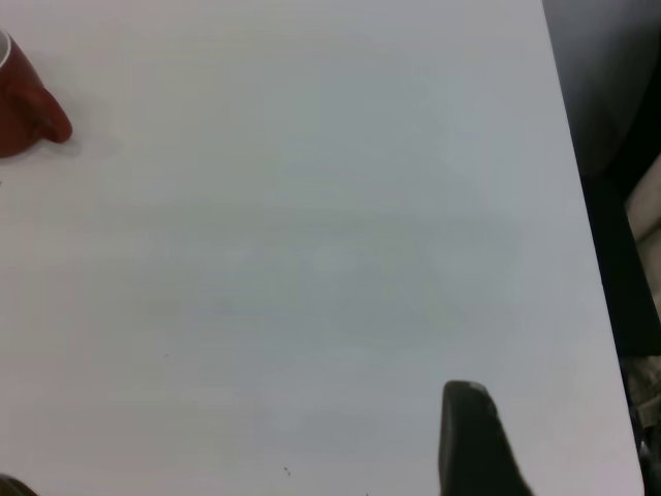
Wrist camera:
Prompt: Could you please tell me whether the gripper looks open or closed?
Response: The gripper looks open, with its fingertips far apart at the bottom edge.

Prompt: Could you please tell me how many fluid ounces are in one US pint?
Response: 16 fluid ounces

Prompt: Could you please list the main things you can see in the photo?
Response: White tabletop, red mug, dark gripper fingers

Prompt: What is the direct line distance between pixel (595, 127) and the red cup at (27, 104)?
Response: 1.058 meters.

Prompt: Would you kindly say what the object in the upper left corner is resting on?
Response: The red mug is on the white tabletop.

